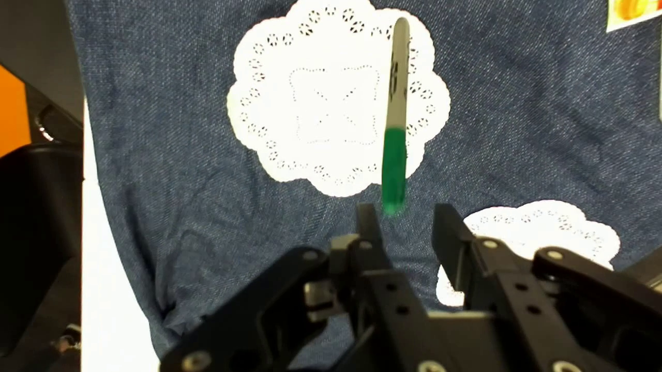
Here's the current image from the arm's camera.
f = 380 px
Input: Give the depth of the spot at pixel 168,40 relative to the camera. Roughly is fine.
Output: 425 mm
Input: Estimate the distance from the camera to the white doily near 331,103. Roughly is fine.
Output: 439 mm
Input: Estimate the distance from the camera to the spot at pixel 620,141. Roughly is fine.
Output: 419 mm
